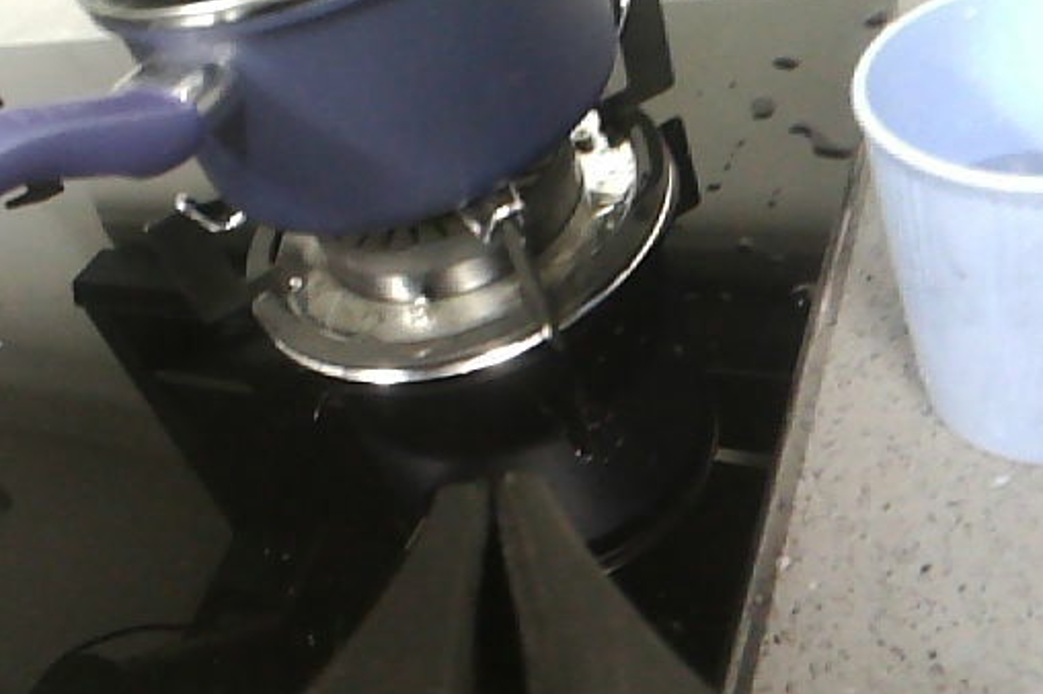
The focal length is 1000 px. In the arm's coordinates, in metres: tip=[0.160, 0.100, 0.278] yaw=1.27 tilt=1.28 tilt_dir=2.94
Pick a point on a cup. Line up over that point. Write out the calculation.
Cup: at (1000, 101)
Spot straight below the gripper: below the image
Offset right in the image ≈ 0.116 m
Offset up in the image ≈ 0.157 m
Image right, in the arm's axes = (cos(yaw), sin(yaw)) = (cos(1.27), sin(1.27)) = (0.296, 0.955)
Image up, in the arm's axes = (-sin(yaw), cos(yaw)) = (-0.955, 0.296)
Move = offset right × image right + offset up × image up = 0.116 × (0.296, 0.955) + 0.157 × (-0.955, 0.296) = (-0.116, 0.157) m
Goal = tip + move = (0.160, 0.100) + (-0.116, 0.157) = (0.044, 0.257) m
Distance to move = √((-0.116)² + 0.157²) = 0.195 m
Lined up to begin with (within 0.02 m)? 0.195 ≥ 0.02, so no
